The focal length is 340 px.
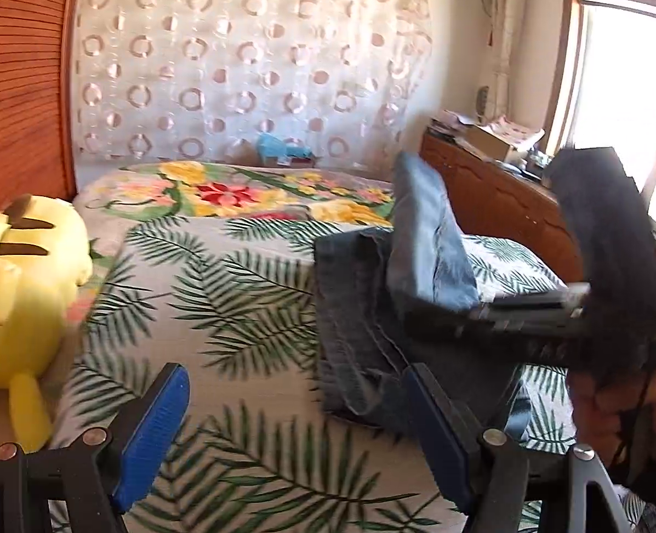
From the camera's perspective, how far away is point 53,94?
2.275ft

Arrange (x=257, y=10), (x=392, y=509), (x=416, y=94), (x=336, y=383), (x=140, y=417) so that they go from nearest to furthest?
(x=140, y=417)
(x=392, y=509)
(x=336, y=383)
(x=257, y=10)
(x=416, y=94)

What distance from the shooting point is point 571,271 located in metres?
1.224

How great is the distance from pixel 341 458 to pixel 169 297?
205 mm

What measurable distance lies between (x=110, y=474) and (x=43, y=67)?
1.124 meters

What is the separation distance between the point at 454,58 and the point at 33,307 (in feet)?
8.359

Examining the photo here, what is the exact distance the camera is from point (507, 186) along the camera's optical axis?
1.565 meters

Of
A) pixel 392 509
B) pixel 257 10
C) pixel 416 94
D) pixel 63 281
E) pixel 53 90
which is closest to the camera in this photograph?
pixel 392 509

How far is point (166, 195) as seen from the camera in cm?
98.3

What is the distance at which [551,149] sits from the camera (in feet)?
5.376

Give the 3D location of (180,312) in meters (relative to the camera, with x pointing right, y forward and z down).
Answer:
(-0.128, 0.274, 0.039)

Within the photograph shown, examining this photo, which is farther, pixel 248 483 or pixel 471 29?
pixel 471 29

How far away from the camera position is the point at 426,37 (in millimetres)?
1801

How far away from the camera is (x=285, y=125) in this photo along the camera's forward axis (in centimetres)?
194.5

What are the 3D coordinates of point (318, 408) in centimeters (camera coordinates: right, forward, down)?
(-0.5, 22.4, 9.9)

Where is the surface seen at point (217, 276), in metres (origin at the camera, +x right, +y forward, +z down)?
(-0.110, 0.328, 0.009)

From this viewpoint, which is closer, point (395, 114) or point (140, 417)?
point (140, 417)

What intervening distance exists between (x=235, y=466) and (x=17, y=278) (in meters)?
0.404

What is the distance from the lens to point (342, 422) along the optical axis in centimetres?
21.7

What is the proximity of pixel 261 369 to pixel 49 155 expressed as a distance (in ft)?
3.420

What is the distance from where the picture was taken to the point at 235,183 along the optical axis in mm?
1223

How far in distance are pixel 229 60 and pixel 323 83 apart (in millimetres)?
571

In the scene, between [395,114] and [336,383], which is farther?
[395,114]
